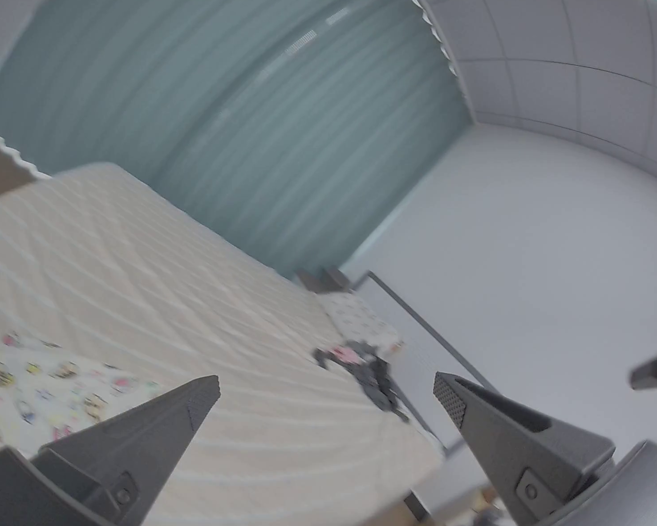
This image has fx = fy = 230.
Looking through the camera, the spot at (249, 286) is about 1.10 meters away.
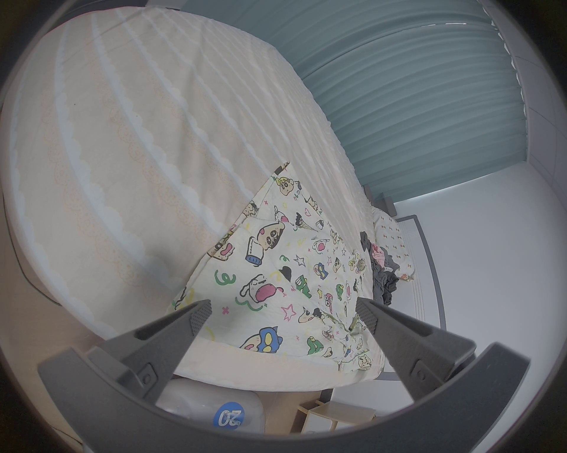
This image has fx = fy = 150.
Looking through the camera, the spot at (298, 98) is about 0.59 meters away.
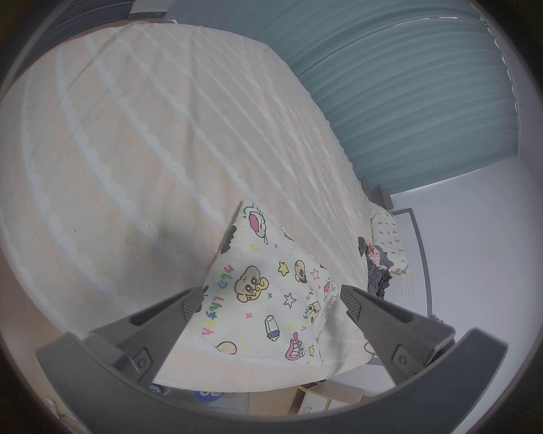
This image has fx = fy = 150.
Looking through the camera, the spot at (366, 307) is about 0.06 meters away.
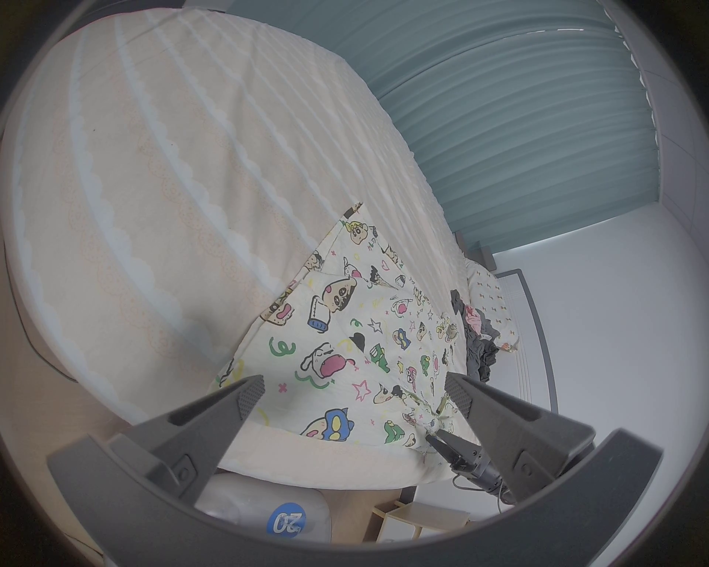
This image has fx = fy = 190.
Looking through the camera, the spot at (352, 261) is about 0.27 meters away.
